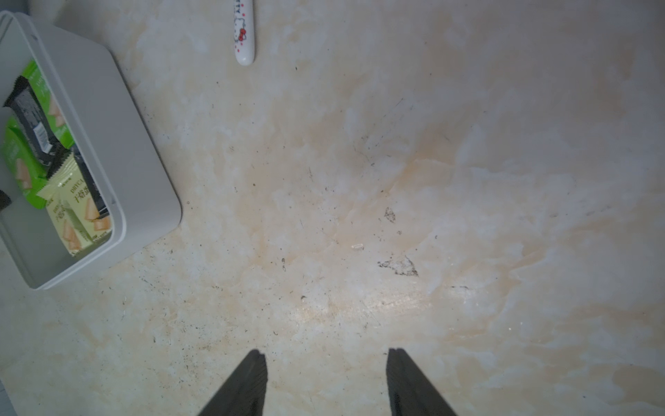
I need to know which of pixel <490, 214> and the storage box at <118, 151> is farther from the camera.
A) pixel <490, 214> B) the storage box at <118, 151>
B) the storage box at <118, 151>
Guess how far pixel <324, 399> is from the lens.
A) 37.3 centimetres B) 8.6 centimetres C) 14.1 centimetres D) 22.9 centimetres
D) 22.9 centimetres
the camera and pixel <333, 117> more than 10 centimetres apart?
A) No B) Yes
B) Yes
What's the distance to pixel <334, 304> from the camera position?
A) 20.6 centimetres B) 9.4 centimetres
A) 20.6 centimetres
